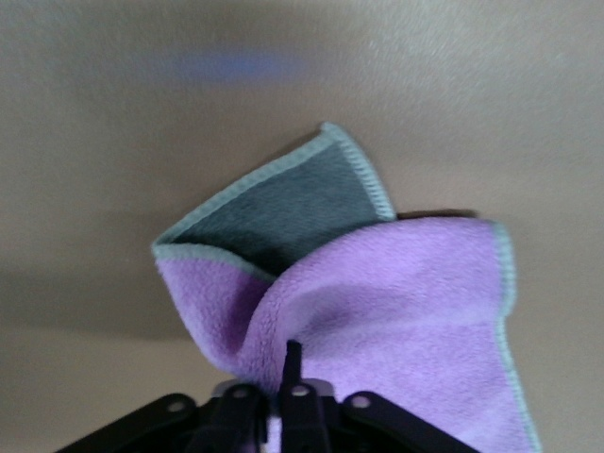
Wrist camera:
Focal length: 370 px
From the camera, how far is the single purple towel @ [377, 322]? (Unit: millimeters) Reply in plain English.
The single purple towel @ [377, 322] sits 165 mm from the camera.

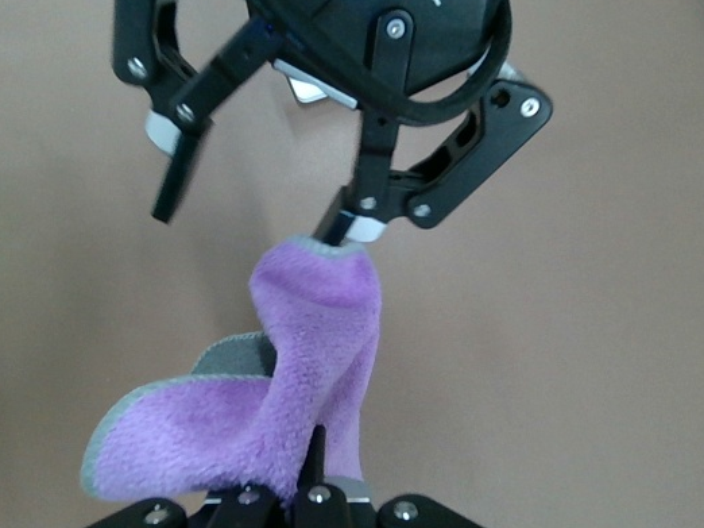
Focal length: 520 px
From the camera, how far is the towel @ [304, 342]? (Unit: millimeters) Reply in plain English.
The towel @ [304, 342] sits 157 mm from the camera.

